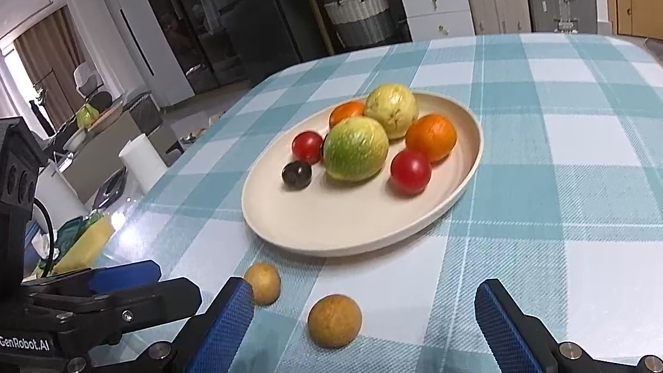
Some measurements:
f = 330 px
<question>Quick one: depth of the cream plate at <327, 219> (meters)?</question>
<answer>Roughly 0.25 meters</answer>
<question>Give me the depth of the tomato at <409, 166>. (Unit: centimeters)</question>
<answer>Roughly 23 centimeters</answer>
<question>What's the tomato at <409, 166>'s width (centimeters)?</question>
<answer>Roughly 3 centimeters</answer>
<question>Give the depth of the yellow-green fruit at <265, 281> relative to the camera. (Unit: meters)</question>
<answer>Roughly 0.20 meters</answer>
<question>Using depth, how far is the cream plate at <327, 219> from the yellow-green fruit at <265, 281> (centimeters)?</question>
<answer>Roughly 7 centimeters</answer>
